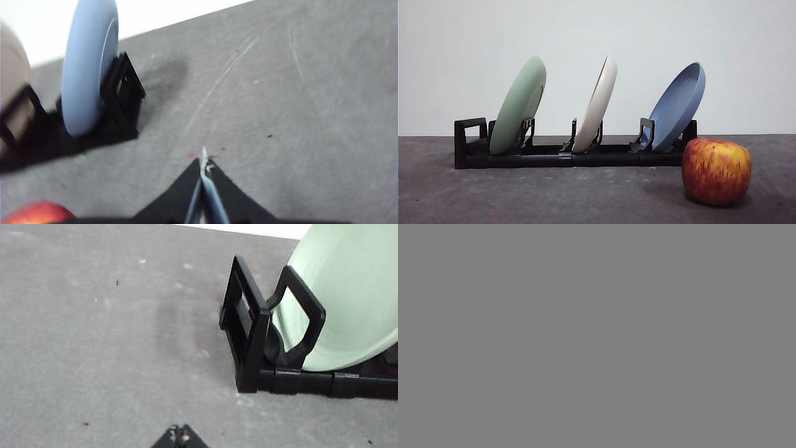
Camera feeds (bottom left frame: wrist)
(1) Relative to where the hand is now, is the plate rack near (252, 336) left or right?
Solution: right
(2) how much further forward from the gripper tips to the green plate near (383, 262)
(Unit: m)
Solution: 0.229 m
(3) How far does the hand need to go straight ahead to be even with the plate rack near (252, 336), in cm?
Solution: 18.5 cm
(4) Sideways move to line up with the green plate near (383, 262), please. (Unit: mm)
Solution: 172 mm to the right
